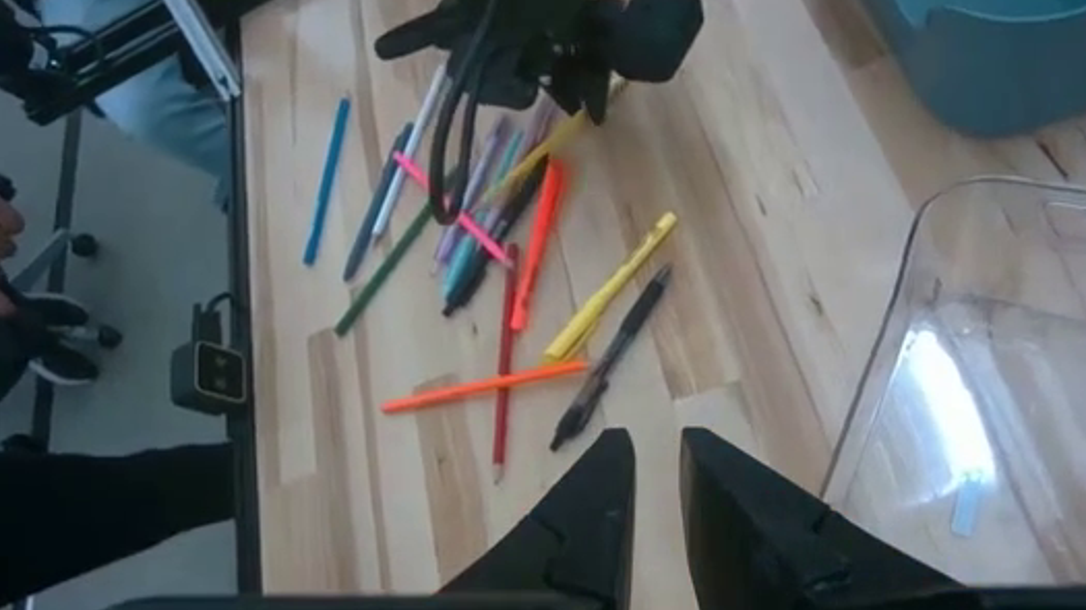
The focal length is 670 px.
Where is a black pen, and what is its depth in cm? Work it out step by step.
Location: (580, 412)
Edge pixels: (556, 449), (671, 267)
Size in pixels = √((671 − 556)² + (449 − 267)²) = 215 px
Physical size ≈ 14.0 cm
Depth = focal length × physical size / size in pixels = 670 × 14.0 / 215 = 43.6 cm
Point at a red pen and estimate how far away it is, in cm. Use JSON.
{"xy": [511, 249], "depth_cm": 48.7}
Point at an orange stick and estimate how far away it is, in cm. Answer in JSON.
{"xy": [451, 393], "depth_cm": 46.2}
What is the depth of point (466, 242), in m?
0.501
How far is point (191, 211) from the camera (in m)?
1.893
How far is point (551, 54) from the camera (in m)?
0.393
